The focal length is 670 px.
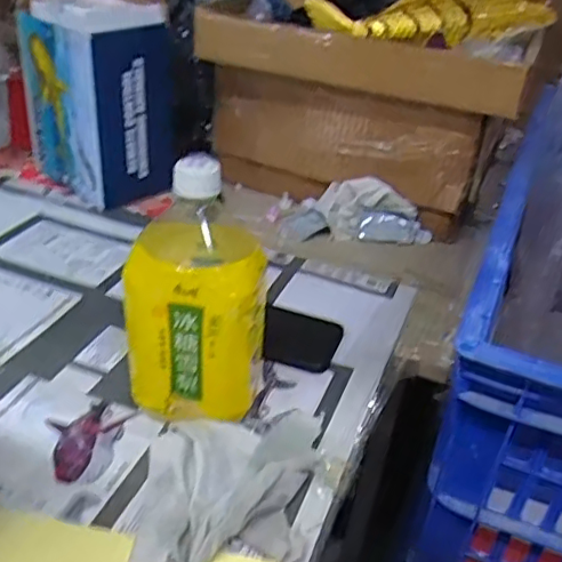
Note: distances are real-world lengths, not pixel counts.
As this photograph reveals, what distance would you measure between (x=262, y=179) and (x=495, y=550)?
54.9 centimetres

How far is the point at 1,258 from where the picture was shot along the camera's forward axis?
0.70 m

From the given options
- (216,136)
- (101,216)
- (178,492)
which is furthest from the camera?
(216,136)

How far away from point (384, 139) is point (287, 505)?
476mm

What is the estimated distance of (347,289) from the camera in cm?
72.3

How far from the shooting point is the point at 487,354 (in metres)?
0.48

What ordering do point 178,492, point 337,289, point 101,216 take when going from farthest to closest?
point 101,216 > point 337,289 > point 178,492

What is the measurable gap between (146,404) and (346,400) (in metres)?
0.17

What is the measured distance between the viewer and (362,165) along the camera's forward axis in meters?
0.83

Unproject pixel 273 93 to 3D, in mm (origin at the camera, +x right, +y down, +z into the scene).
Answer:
(-9, -223, 807)

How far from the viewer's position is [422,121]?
75.3cm

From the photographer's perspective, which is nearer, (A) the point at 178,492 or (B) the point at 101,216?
(A) the point at 178,492

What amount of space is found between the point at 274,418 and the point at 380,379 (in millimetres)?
119

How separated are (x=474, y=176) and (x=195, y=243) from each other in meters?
0.44

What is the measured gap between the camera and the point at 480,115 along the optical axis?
2.370 ft

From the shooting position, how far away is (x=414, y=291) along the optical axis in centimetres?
74.5

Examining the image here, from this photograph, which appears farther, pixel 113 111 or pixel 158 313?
pixel 113 111

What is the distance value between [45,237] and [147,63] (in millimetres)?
230

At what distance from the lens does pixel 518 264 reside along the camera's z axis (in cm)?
100.7

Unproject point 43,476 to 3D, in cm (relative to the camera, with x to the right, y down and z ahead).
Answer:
(-16.7, 13.8, 46.3)

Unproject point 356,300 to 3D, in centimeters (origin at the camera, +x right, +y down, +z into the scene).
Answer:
(8.1, 2.2, 70.5)

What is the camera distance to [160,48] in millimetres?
798

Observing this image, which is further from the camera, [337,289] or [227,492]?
[337,289]
